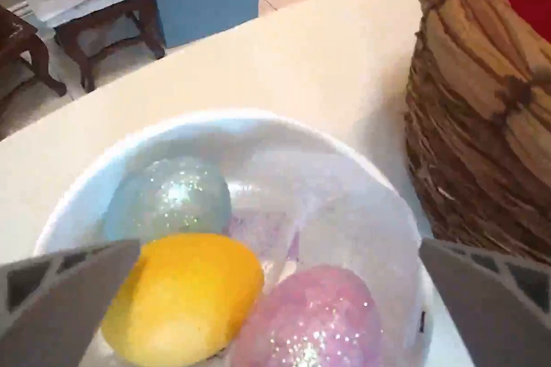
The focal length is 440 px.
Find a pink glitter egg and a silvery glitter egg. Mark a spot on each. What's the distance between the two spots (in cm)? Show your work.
Pink glitter egg: at (305, 359), depth ~ 12.0 cm
Silvery glitter egg: at (168, 200), depth ~ 15.7 cm
Gap in the image plane ~ 6.1 cm
Depth gap = 15.7 - 12.0 = 3.7 cm
Straight-line distance = sqrt(gap in the image plane**2 + depth gap**2) = sqrt(6.1**2 + 3.7**2) = 7.1 cm
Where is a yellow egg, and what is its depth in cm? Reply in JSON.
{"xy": [182, 299], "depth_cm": 13.3}
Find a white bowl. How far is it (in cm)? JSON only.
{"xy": [358, 207], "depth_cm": 17.4}
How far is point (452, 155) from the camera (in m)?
0.157
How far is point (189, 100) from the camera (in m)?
0.251
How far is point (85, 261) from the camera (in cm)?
9.1
